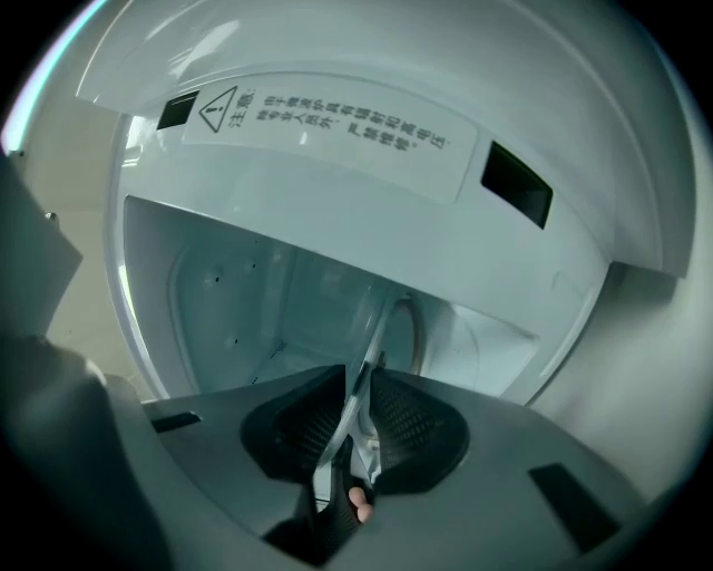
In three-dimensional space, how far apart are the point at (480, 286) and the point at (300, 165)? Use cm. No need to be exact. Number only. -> 5
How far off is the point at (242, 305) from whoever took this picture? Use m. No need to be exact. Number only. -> 0.20
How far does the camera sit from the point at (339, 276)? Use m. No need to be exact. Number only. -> 0.29
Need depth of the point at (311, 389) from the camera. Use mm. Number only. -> 67
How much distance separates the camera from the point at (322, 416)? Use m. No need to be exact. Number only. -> 0.07
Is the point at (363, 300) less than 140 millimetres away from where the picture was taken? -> no
